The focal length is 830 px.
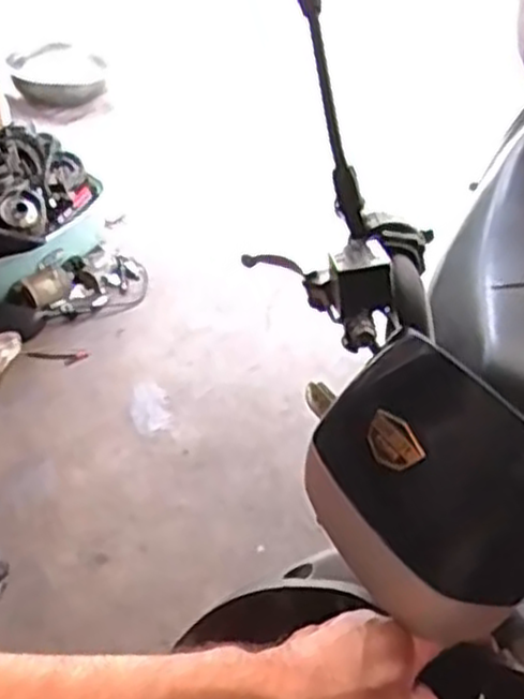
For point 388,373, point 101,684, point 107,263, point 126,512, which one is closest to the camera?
point 101,684

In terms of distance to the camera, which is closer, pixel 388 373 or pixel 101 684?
pixel 101 684

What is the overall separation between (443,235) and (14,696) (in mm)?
991

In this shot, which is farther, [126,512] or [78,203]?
[78,203]

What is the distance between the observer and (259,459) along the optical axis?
181.3cm

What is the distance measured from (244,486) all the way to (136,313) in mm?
553

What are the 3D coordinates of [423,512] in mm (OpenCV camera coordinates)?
(93, 95, 481)

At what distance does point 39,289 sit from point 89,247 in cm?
22.9

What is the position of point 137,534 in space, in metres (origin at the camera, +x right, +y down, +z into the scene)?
(-0.247, 0.367, 1.618)

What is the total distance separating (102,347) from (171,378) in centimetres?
18.7

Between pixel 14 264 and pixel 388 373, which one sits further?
pixel 14 264

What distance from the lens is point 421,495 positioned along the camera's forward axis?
491 millimetres

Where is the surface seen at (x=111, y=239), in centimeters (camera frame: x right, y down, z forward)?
(-39.5, -28.4, 220.8)

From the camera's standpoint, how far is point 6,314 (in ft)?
6.482

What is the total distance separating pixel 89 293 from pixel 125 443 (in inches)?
18.67

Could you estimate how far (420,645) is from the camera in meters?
0.436

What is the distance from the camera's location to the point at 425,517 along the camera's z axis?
1.568ft

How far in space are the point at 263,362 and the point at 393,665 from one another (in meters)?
1.551

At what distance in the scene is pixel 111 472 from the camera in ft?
5.620

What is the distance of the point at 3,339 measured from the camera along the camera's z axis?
6.267ft

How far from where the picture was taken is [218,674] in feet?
1.241

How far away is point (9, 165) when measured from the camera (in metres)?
1.896

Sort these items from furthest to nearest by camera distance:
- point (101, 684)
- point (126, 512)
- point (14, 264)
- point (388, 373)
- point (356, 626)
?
1. point (14, 264)
2. point (126, 512)
3. point (388, 373)
4. point (356, 626)
5. point (101, 684)
